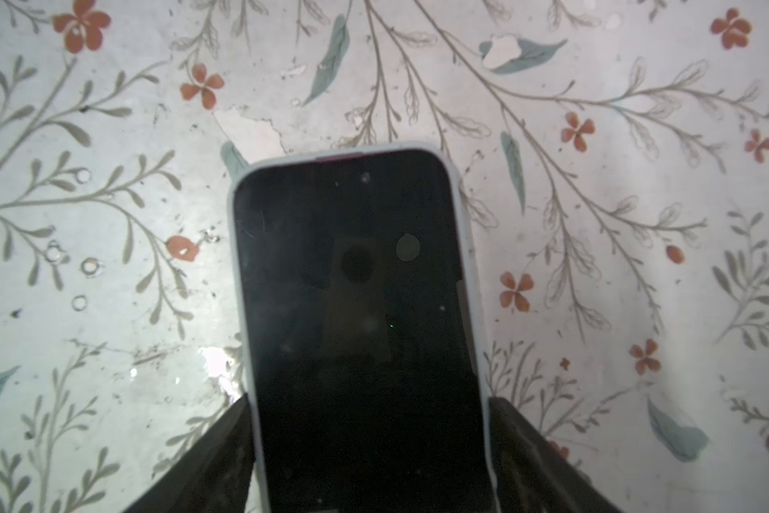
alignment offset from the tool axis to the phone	0.4 cm left, 3.1 cm up.
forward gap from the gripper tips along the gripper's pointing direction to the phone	2.0 cm.
